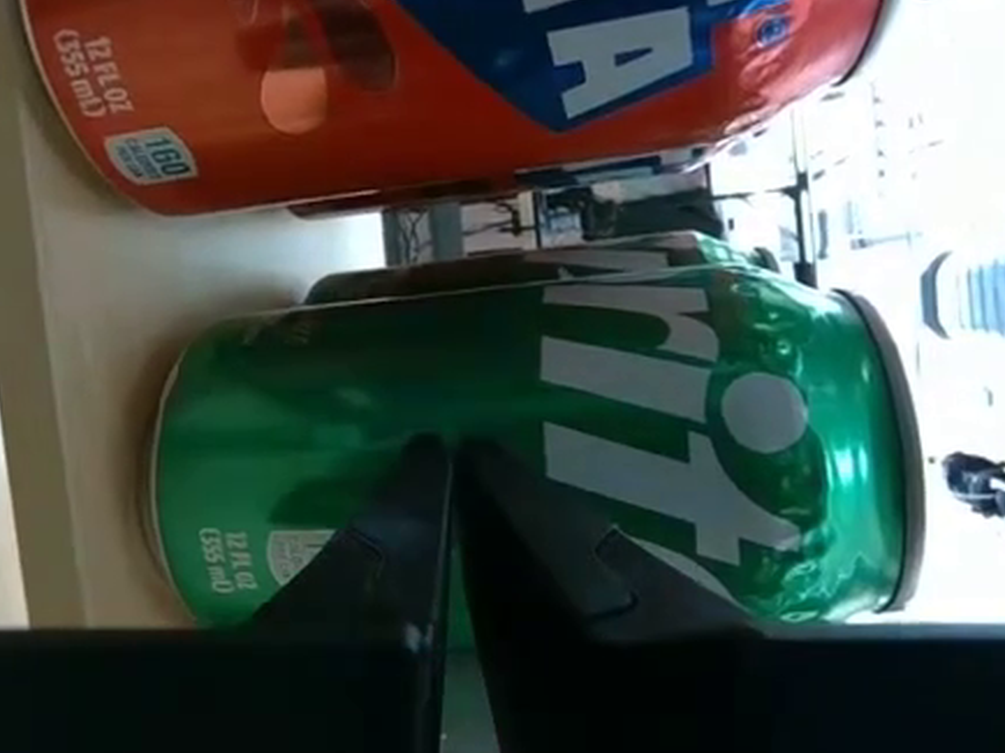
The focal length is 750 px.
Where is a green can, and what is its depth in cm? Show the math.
Position in the image: (691, 388)
Edge pixels: (151, 448), (917, 442)
Size in the image = √((917 - 151)² + (448 - 442)²) = 766 px
True size ≈ 12.0 cm
Depth = focal length × true size / size in the image = 750 × 12.0 / 766 = 11.7 cm
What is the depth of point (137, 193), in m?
0.124
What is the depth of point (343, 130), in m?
0.113
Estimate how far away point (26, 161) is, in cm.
11.4
